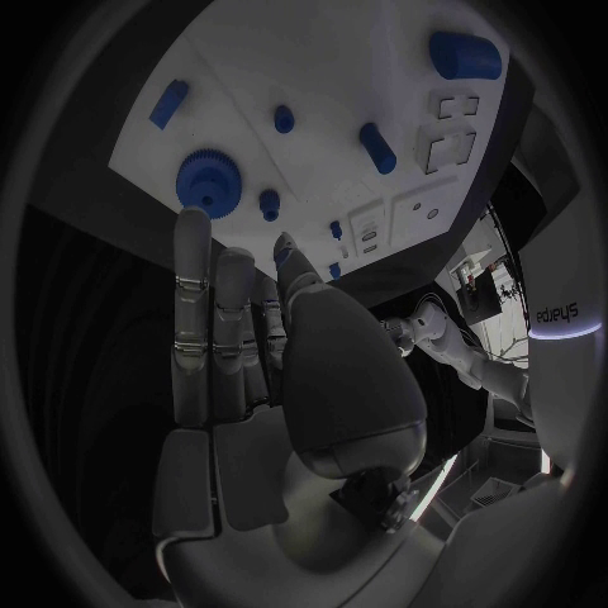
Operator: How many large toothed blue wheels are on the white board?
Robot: There is one large toothed blue wheel.
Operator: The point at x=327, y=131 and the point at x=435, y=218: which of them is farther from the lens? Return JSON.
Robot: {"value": "point at x=435, y=218"}
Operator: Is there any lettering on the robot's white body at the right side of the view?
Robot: Yes, there's dark lettering on it, just above a glowing strip.
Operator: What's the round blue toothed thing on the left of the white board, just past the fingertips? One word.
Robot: Gear
